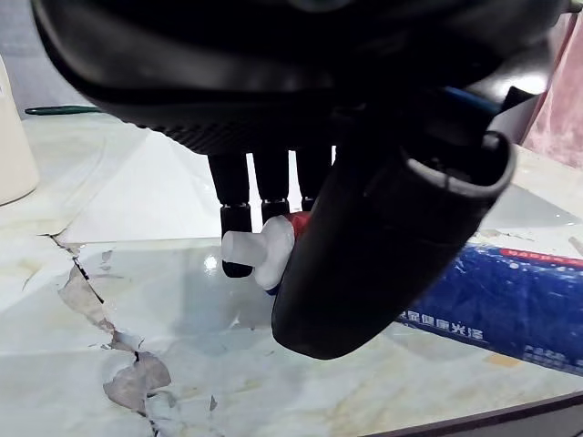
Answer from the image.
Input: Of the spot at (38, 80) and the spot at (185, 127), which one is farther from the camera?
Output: the spot at (38, 80)
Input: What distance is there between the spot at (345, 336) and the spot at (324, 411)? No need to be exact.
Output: 14 cm
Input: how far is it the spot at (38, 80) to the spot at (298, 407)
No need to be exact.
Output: 62 cm
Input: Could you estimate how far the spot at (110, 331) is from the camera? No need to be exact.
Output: 12 cm
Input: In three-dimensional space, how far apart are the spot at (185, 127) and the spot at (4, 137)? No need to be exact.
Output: 21 cm
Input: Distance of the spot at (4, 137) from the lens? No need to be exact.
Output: 17 cm
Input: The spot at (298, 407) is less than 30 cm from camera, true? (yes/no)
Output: yes
